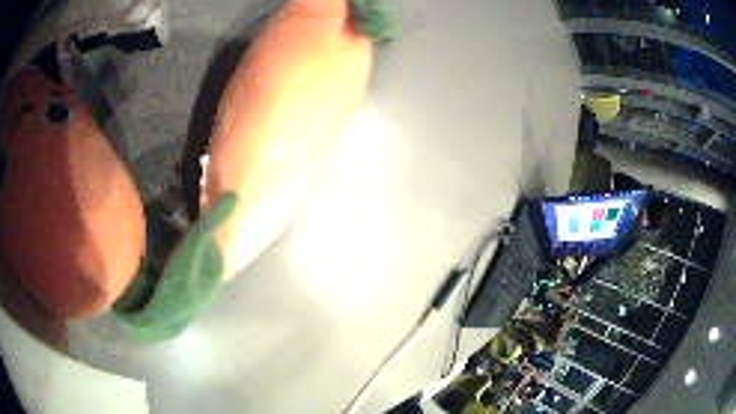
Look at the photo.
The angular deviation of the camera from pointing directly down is 35°.
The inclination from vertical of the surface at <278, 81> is 68°.
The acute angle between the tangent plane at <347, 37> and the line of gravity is 83°.
